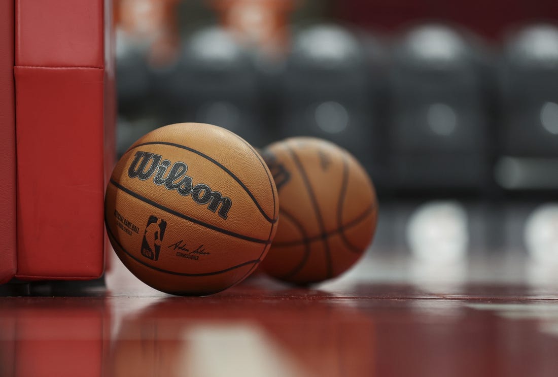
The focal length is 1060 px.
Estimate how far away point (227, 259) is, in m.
1.476
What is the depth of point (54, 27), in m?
1.520
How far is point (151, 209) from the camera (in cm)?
145.4
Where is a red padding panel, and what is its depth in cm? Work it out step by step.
Pixel: (60, 172)
Edge pixels: (59, 68), (60, 277)
Apparent size = √((60 − 59)² + (277 − 68)²) = 209 px
True size ≈ 29.8 cm
Depth = focal length × true size / apparent size = 1060 × 29.8 / 209 = 151.1 cm
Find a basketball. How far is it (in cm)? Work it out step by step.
Pixel: (190, 209)
Edge pixels: (108, 183), (274, 234)
Apparent size = √((274 − 108)² + (234 − 183)²) = 174 px
True size ≈ 24.2 cm
Depth = focal length × true size / apparent size = 1060 × 24.2 / 174 = 147.4 cm
